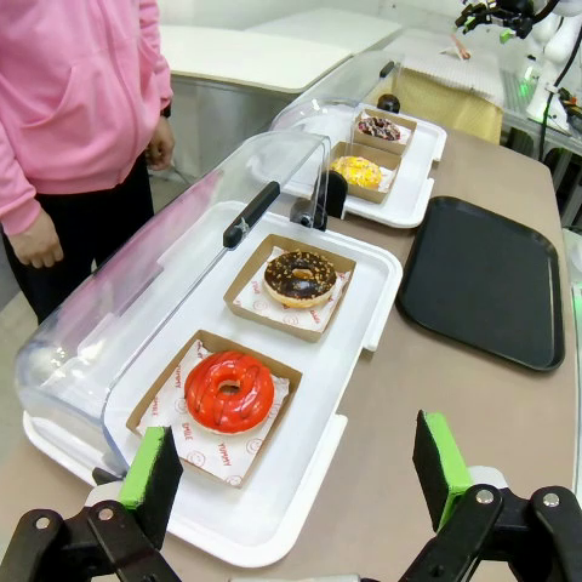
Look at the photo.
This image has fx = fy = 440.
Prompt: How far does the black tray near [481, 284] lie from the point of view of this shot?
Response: 617 mm

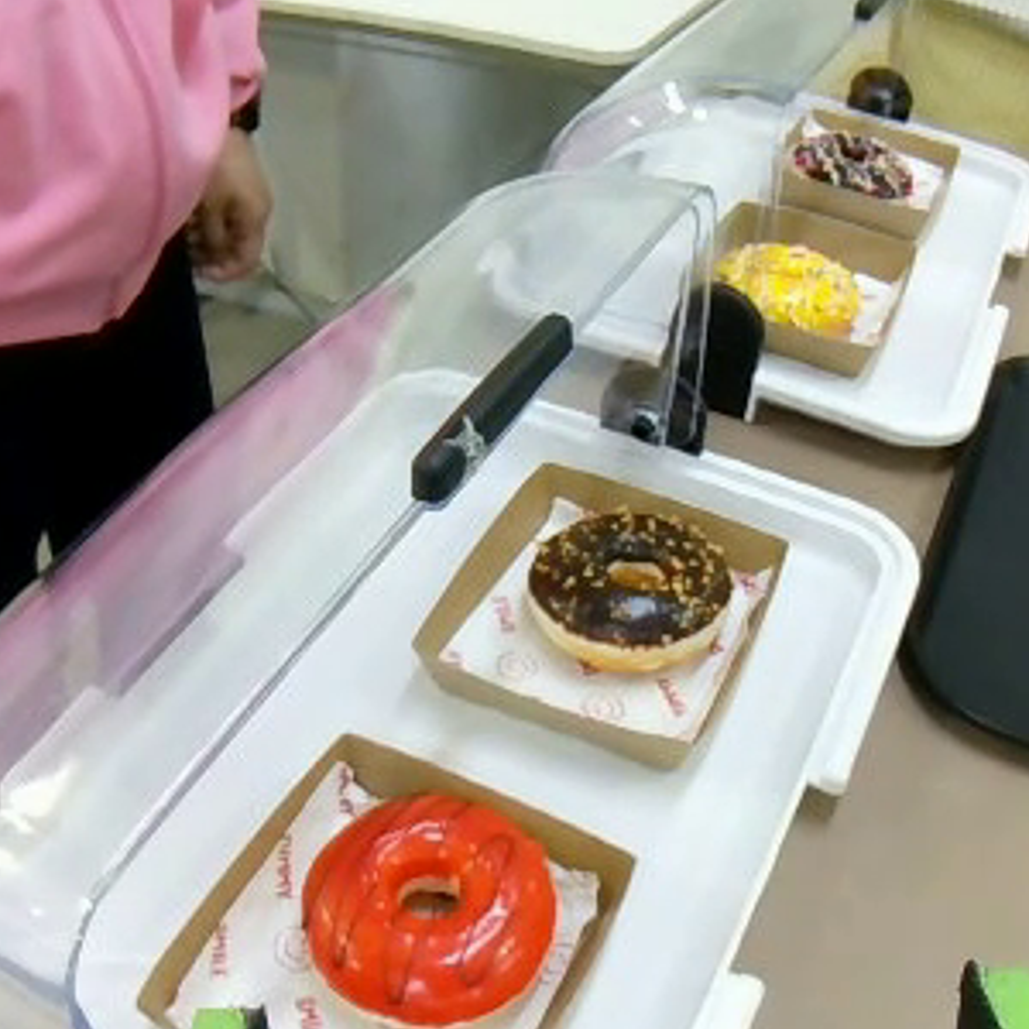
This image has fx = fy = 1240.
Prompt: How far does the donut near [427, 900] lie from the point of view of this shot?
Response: 454 mm

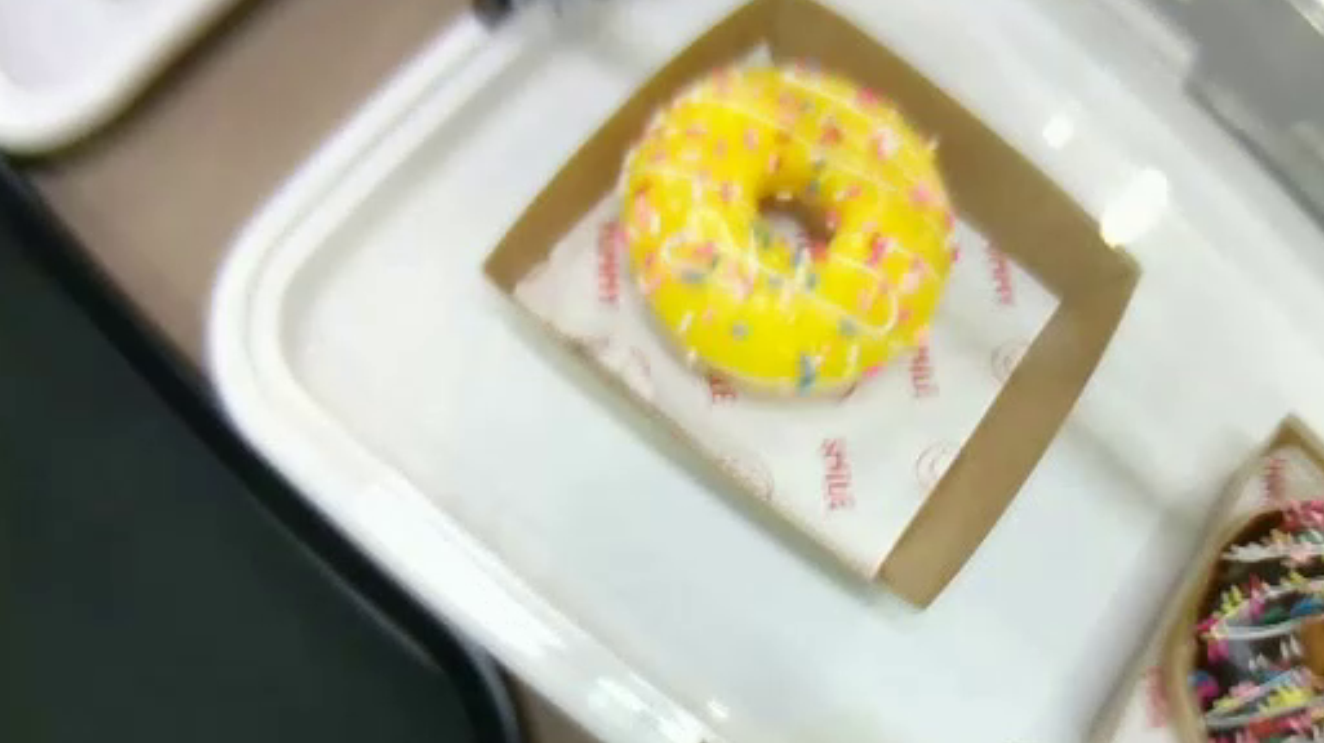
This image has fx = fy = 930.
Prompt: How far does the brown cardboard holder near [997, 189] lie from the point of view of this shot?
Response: 262 mm

